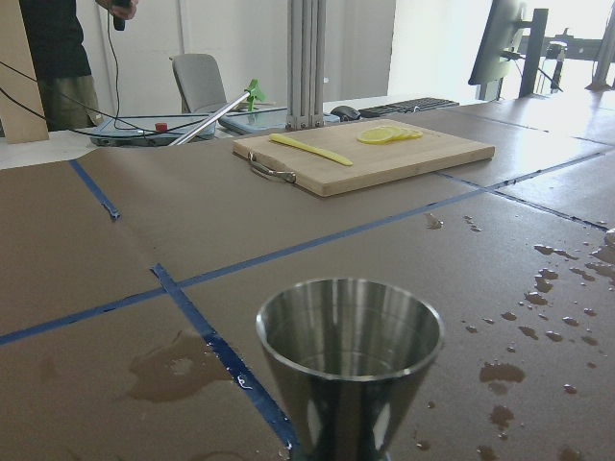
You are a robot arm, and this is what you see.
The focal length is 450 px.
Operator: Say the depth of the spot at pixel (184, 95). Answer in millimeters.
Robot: 1987 millimeters.
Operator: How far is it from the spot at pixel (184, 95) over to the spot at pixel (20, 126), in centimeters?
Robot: 98.8 centimeters.
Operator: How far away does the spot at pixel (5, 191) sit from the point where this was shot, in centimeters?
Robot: 51.9 centimeters.
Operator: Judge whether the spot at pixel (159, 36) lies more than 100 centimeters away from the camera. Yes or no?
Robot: Yes.
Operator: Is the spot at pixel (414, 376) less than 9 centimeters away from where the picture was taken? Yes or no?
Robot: No.
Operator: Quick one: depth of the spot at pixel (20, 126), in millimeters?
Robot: 1076 millimeters.
